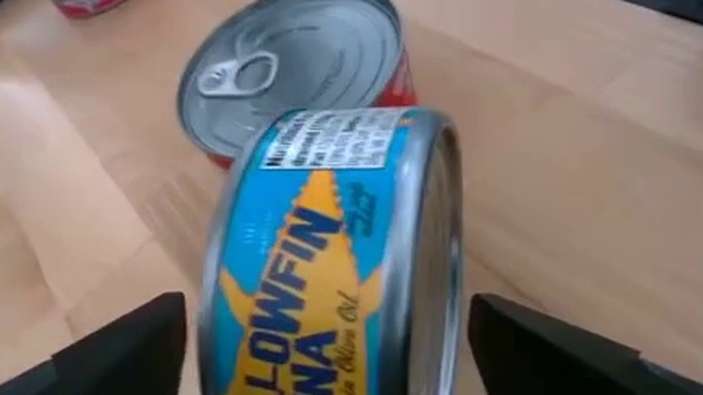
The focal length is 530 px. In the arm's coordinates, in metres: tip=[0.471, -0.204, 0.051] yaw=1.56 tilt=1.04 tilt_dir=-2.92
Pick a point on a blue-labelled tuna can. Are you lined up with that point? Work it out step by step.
Blue-labelled tuna can: pixel (328, 309)
Going straight down, the gripper lands at: (333, 325)
Error right in the image ≈ 0.007 m
Error up in the image ≈ -0.012 m (measured in the arm's xy plane; from this camera angle, the point appears above the landing spot)
Image right, in the arm's axes = (cos(yaw), sin(yaw)) = (cos(1.56), sin(1.56)) = (0.011, 1.000)
Image up, in the arm's axes = (-sin(yaw), cos(yaw)) = (-1.000, 0.011)
Move = error right * image right + error up * image up = 0.007 * (0.011, 1.000) + (-0.012) * (-1.000, 0.011) = (0.012, 0.007) m
Target = tip + move = (0.471, -0.204) + (0.012, 0.007) = (0.483, -0.197) m
Distance to move = sqrt(0.012^2 + 0.007^2) = 0.014 m
Lined up (within 0.02 m)? 0.014 < 0.02, so yes
